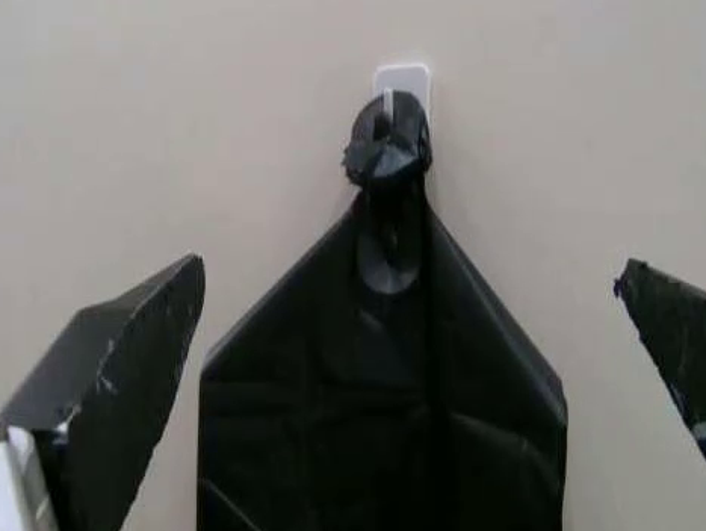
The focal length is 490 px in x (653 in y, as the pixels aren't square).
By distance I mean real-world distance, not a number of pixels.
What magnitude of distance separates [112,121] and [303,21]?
240 mm

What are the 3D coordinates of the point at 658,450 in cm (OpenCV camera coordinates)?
(21.3, 9.6, 33.7)

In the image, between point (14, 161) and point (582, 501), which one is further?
point (14, 161)

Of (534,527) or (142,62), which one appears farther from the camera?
(142,62)

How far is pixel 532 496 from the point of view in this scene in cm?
31.0

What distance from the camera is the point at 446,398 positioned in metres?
0.370

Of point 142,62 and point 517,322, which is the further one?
point 142,62

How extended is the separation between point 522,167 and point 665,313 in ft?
0.971

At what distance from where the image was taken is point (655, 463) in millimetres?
337

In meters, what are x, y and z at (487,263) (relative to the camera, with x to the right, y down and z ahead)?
(0.106, -0.001, 0.386)

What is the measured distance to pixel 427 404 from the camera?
0.387m

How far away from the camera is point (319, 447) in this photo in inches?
16.13

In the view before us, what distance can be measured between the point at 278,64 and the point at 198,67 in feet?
0.309

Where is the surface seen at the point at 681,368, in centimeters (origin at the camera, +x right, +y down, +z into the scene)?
(6.6, 1.5, 9.7)

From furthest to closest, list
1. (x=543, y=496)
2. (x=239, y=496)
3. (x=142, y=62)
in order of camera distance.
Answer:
(x=142, y=62) > (x=239, y=496) > (x=543, y=496)

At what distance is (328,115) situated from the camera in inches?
17.51

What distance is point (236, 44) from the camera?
1.590 ft

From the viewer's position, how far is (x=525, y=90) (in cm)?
38.2

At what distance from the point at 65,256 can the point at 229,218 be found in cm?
22.4

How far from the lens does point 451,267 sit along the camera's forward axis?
14.55 inches

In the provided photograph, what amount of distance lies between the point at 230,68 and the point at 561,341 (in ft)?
1.171

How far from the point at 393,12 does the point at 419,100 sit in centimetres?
6.8

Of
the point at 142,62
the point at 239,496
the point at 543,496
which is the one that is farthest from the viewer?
the point at 142,62
